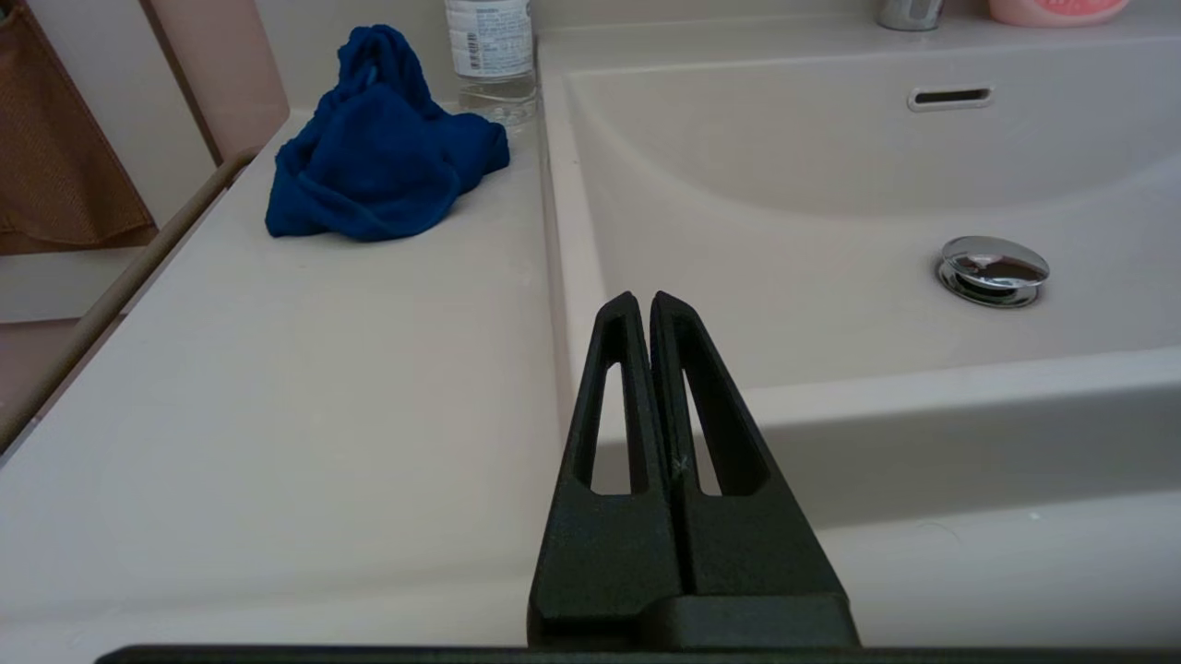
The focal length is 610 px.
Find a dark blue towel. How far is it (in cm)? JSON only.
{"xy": [383, 160], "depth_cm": 35.1}
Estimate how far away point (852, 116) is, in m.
0.452
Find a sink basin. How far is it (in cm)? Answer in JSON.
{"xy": [769, 192], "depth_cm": 46.8}
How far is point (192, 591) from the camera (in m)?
0.193
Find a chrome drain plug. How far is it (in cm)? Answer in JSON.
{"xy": [994, 270], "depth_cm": 41.3}
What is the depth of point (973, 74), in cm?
44.7
